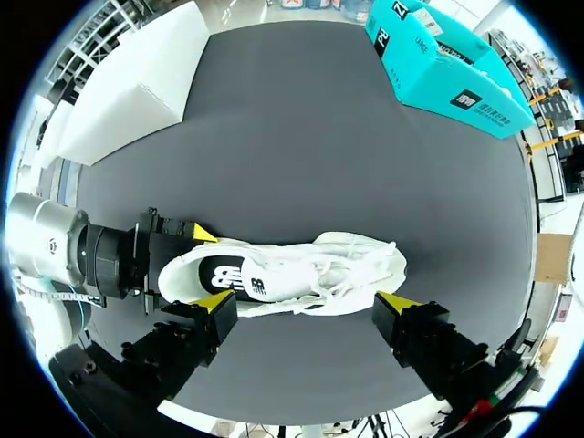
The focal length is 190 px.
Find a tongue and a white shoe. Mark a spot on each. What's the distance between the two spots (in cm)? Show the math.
Tongue: at (286, 282), depth ≈ 18.9 cm
White shoe: at (331, 276), depth ≈ 19.7 cm
Difference in the image plane ≈ 4.7 cm
Depth difference = 19.7 - 18.9 = 0.8 cm
Total distance = sqrt(difference in the image plane^2 + depth difference^2) = sqrt(4.7^2 + 0.8^2) = 4.8 cm
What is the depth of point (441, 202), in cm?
27.2
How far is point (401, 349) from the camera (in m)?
0.068
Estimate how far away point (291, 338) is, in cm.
26.1
